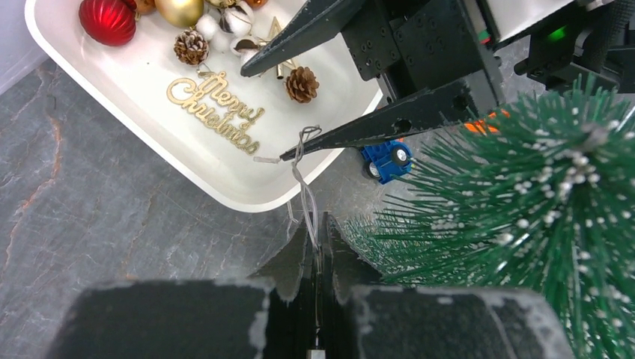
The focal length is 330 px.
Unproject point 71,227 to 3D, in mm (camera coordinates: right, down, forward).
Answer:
(-299, 55, 381)

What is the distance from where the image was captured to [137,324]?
3.0cm

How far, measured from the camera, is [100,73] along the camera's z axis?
0.397m

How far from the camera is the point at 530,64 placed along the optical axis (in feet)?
0.759

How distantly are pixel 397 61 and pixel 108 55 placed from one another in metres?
0.394

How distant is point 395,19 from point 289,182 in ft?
0.832

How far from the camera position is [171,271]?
0.395 meters

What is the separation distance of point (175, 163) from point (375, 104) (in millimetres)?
233

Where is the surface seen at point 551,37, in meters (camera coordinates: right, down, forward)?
(0.156, -0.099, 0.220)

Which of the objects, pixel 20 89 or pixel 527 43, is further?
pixel 527 43

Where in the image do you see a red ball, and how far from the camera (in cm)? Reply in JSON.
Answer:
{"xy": [106, 18], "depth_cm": 37.1}

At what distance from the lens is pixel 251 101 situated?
1.428 feet

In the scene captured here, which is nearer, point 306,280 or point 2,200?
point 306,280

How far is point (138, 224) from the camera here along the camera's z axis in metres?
0.395

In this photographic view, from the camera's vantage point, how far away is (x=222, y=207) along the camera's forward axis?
415 mm

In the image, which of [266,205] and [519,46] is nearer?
[266,205]

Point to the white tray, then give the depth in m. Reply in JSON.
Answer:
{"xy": [248, 203], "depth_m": 0.355}

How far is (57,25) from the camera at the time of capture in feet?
1.171

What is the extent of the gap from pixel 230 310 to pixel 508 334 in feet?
0.086

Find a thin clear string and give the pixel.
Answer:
[305,194]
